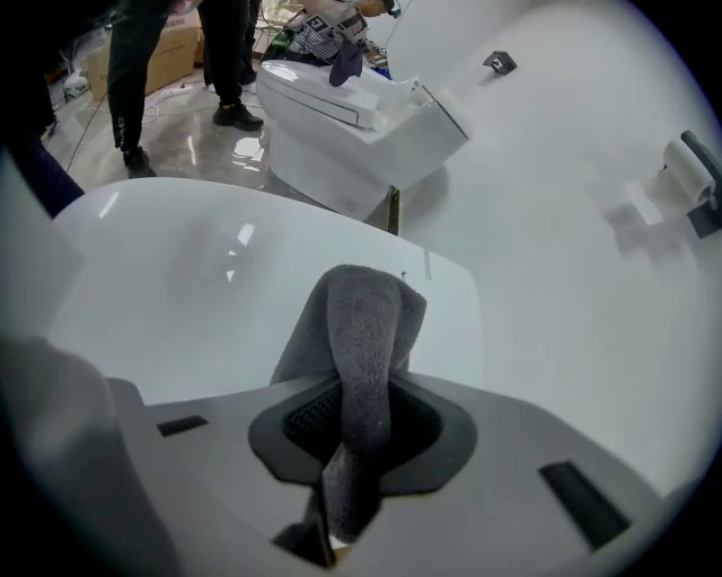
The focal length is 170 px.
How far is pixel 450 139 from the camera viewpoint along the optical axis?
371 mm

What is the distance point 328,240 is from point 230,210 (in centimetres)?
9.8

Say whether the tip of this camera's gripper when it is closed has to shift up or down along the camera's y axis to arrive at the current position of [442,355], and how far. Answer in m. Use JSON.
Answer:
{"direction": "down", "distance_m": 0.035}

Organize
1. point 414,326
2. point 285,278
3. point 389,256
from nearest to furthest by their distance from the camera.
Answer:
point 414,326, point 285,278, point 389,256

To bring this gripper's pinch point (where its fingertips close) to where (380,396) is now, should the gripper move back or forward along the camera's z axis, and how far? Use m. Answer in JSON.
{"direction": "back", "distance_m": 0.023}

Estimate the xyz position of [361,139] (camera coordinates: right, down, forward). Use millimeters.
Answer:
(-8, -448, 420)

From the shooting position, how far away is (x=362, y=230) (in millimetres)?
188

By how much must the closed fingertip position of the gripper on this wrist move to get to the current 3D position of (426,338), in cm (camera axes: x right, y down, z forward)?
(8.3, 0.9, 8.7)

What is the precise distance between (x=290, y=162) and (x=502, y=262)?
2.702 feet

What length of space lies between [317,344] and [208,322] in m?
0.089

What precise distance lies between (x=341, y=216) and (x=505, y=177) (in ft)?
1.874

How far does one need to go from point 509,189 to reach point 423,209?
0.388m

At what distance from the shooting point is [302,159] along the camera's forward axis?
559mm

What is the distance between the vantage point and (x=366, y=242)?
18.6 centimetres

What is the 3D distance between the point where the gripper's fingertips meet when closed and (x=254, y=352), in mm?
77

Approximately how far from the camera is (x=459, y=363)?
0.213 meters

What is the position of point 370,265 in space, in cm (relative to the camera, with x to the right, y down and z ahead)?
(0.7, -2.4, 18.2)

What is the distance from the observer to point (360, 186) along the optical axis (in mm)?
643

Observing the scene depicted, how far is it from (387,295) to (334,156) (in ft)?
2.110

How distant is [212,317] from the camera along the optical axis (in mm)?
103

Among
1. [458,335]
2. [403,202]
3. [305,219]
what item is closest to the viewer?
[305,219]

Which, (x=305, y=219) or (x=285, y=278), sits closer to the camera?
(x=285, y=278)

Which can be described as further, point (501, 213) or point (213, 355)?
point (501, 213)

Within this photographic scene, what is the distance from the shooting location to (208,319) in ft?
0.330

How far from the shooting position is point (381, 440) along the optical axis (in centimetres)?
7.5

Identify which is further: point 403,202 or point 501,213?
point 403,202

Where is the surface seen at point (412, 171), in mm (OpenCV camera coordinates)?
(161, -386, 495)
